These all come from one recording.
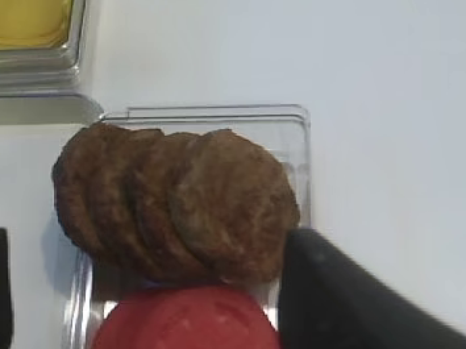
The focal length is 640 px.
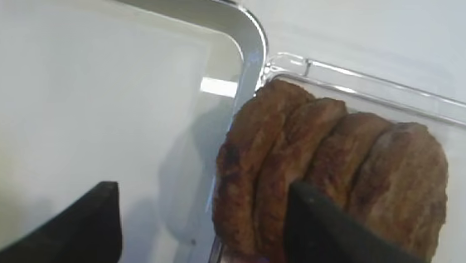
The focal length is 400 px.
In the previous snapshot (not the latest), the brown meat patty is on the left.
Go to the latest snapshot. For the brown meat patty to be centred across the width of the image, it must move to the left.
